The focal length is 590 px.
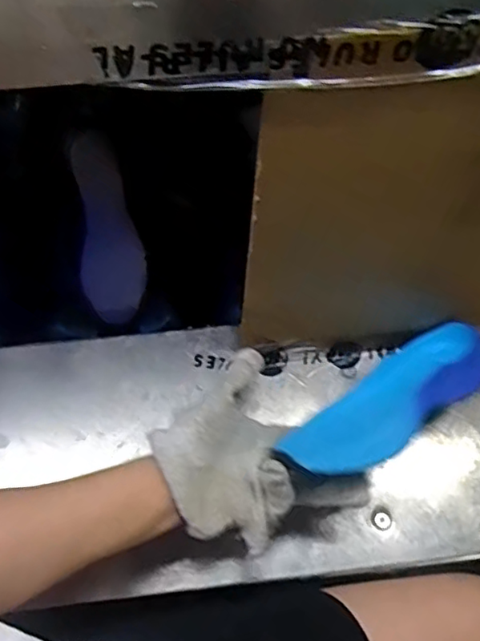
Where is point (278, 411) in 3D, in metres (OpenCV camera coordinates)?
(0.036, 0.085, 0.561)

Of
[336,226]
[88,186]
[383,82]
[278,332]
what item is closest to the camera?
[383,82]

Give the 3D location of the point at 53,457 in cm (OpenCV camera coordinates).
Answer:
(-17.0, 12.5, 53.6)

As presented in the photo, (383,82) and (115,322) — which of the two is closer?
(383,82)

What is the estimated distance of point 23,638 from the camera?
0.878 ft

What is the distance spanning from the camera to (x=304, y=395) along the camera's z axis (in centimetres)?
57.0

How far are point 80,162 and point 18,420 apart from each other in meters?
0.282

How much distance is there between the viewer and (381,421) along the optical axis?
46.9 cm

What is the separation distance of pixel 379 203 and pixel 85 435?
1.088 ft

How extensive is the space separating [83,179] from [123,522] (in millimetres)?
372

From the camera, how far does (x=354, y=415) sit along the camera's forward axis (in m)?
0.489

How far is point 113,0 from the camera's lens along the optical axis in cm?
26.3

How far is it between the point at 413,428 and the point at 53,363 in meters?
0.333

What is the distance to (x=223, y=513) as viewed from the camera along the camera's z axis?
44.7 cm

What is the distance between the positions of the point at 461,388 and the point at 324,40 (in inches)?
12.70

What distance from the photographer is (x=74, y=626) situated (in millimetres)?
476

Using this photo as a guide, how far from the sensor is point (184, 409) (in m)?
0.555

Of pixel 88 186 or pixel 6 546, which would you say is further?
pixel 88 186

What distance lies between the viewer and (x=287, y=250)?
0.454 metres

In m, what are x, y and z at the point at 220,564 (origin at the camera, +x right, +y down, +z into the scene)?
(-0.017, 0.205, 0.505)

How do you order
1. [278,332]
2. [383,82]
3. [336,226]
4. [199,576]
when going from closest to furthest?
[383,82], [336,226], [199,576], [278,332]

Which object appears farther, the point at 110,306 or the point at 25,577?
the point at 110,306

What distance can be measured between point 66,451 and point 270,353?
0.211m
